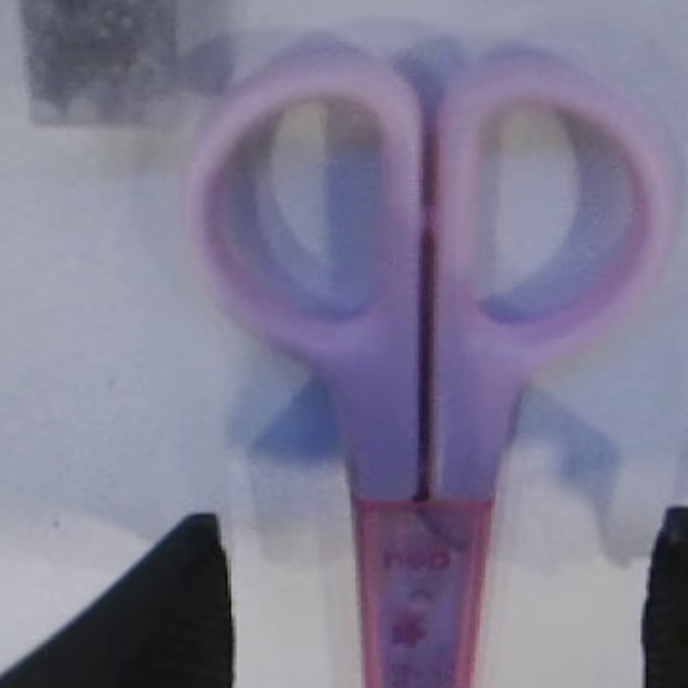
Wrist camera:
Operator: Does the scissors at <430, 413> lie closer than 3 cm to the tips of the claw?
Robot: yes
